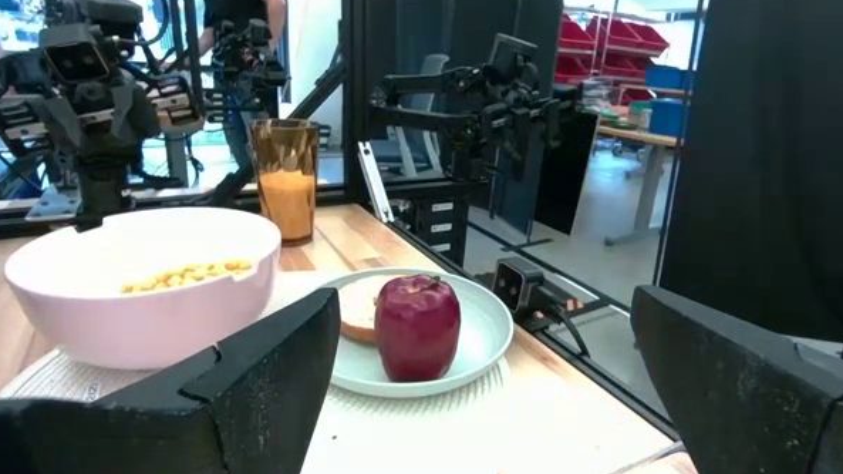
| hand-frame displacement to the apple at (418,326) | 3cm to the left, 12cm down, 19cm forward |
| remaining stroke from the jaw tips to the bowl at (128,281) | 28cm |
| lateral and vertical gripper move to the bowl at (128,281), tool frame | 30cm to the left, 13cm down |
